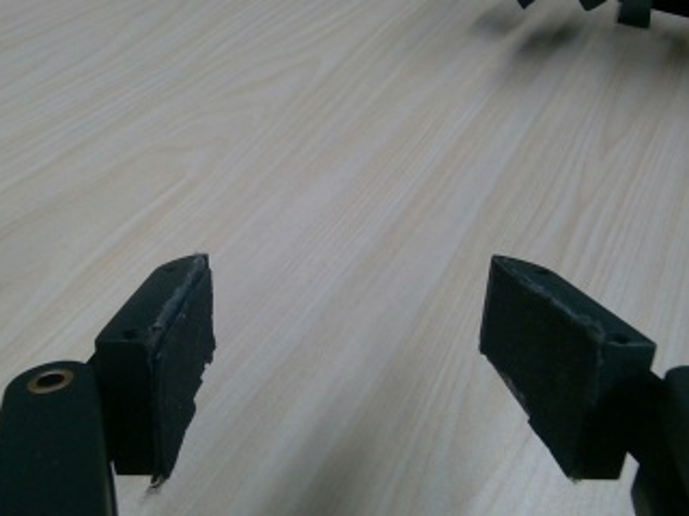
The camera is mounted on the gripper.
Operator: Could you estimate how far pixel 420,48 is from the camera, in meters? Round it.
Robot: 0.31 m
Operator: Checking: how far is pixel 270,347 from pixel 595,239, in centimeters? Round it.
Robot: 15 cm
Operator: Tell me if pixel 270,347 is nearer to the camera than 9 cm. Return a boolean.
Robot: false
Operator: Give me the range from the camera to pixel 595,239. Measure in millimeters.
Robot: 212 mm
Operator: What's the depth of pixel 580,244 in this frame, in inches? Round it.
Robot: 8 in
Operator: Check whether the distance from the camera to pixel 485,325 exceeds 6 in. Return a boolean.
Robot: false
